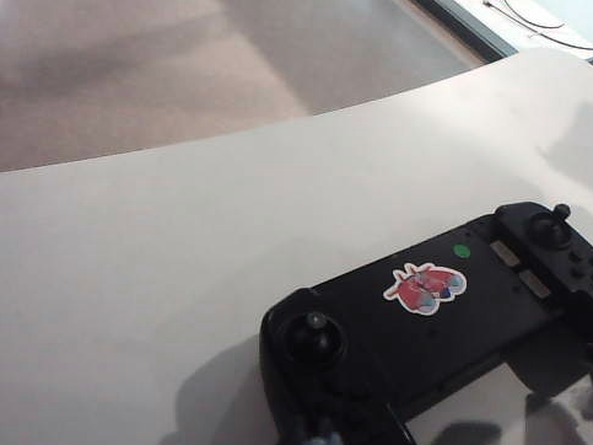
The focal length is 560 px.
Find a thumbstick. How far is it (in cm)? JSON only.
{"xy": [312, 337], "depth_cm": 26.7}
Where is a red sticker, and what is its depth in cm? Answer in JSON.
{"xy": [427, 285], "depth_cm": 31.7}
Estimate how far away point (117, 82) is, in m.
1.472
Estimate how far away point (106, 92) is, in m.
1.438
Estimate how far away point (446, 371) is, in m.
0.283
